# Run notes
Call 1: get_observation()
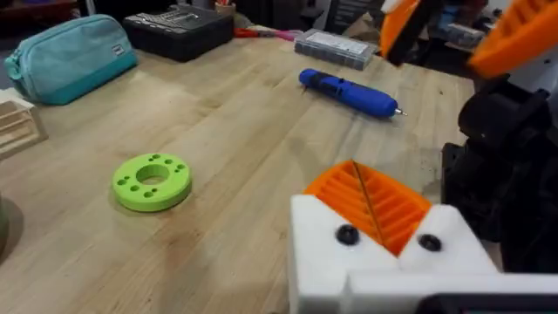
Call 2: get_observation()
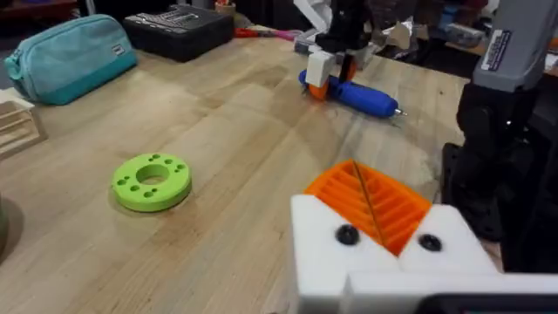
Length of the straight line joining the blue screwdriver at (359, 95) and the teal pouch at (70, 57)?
About 50.0 centimetres
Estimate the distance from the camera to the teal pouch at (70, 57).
About 51.7 centimetres
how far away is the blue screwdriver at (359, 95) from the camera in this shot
About 59.3 centimetres
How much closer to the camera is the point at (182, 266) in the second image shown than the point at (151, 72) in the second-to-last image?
32.9 centimetres
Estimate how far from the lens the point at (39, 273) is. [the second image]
About 29.0 centimetres
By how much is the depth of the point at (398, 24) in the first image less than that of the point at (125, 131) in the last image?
21.1 centimetres
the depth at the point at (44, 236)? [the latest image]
About 32.0 centimetres
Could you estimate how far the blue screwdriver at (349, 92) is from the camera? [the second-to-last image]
About 60.3 centimetres
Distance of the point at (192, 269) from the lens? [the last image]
About 31.2 centimetres
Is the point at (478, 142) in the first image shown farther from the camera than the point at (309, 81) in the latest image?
No
